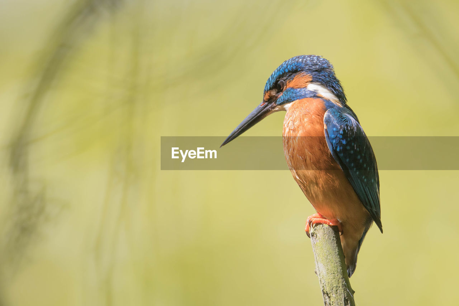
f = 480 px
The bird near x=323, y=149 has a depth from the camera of 26.6cm.
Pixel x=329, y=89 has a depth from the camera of 28.6cm.
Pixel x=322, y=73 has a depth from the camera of 28.7cm.
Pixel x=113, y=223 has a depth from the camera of 39.8cm.
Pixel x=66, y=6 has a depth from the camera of 39.6cm.
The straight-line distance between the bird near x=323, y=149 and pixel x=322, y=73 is 5.0cm.
